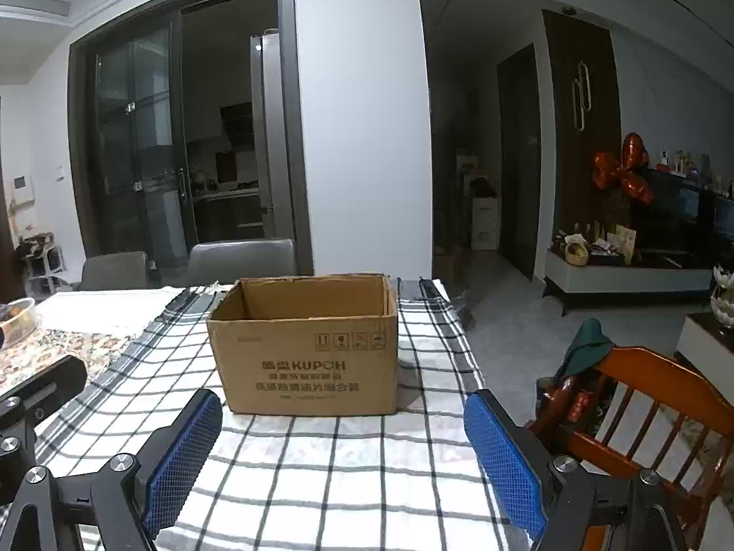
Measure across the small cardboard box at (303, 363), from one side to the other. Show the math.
Actual span ≈ 20.6 cm
Opposite edges: (300, 276), (306, 415)
Span in pixels = √((306 - 300)² + (415 - 276)²) = 139 px
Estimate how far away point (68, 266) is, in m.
1.835
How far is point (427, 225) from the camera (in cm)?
158.3
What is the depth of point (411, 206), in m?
1.553
